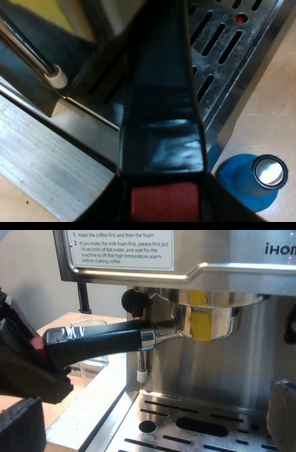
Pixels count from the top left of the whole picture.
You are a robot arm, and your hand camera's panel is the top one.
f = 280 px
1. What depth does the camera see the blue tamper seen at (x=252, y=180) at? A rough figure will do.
19 cm
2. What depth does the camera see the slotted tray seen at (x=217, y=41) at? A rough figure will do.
24 cm
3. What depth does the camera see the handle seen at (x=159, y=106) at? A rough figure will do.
9 cm
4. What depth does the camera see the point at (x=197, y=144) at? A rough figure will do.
8 cm
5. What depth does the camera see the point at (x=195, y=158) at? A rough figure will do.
8 cm
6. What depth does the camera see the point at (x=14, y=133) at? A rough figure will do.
24 cm
